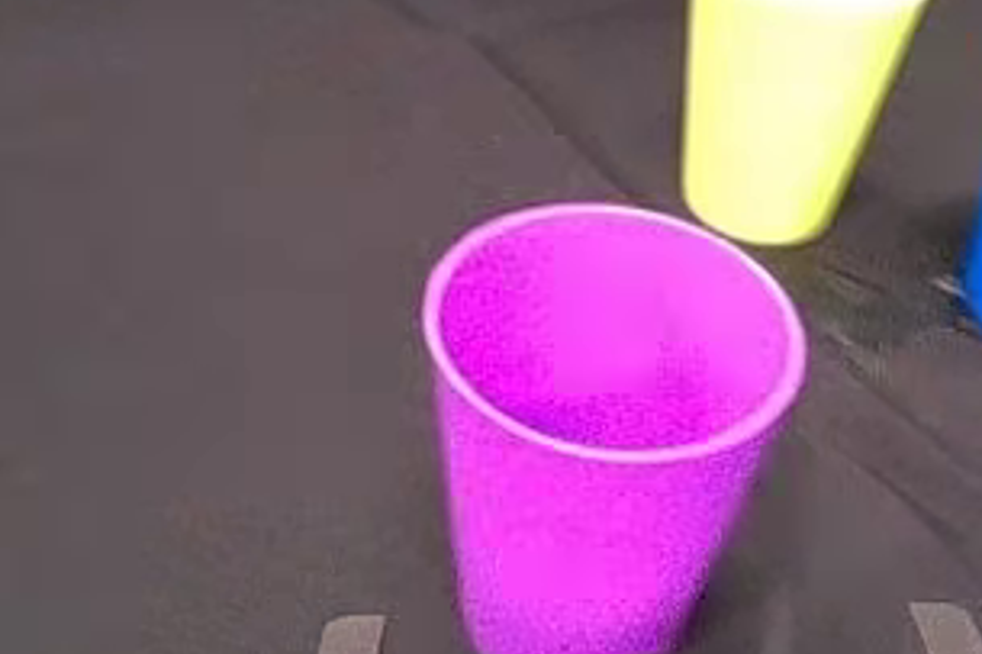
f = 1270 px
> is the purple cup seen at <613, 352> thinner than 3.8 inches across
yes
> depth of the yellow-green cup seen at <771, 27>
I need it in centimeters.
The depth is 32 centimeters.
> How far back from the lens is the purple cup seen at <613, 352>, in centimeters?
That's 25 centimeters.
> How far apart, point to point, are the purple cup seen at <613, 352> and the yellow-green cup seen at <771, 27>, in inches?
Roughly 4 inches in a straight line.
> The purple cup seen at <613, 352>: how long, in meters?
It measures roughly 0.09 meters.
